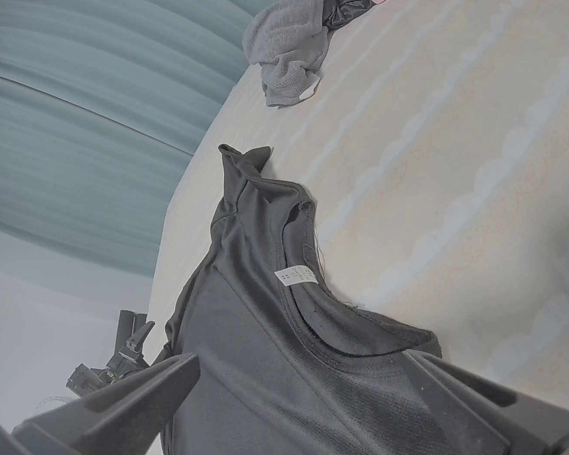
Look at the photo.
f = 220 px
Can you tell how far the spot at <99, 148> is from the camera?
132.6 centimeters.
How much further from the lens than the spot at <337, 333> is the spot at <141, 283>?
211.7 centimeters.
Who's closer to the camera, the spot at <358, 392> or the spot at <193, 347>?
The spot at <358, 392>.
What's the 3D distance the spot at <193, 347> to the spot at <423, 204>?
38.7 centimeters.
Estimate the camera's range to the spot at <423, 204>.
13.1 centimeters.
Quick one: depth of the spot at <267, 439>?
14.8 centimeters.
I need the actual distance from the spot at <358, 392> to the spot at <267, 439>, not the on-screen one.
11.3 centimeters.
